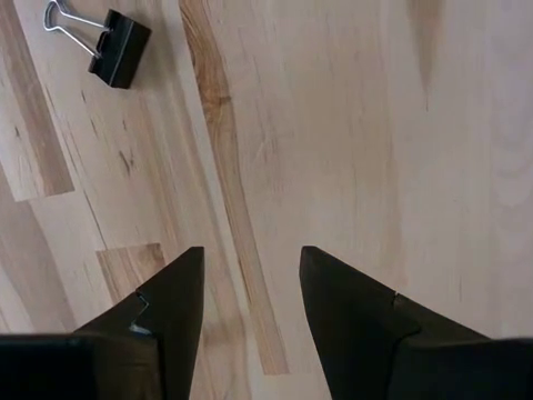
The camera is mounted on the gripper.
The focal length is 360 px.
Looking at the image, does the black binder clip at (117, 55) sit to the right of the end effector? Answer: no
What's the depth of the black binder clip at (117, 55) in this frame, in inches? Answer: 7 inches
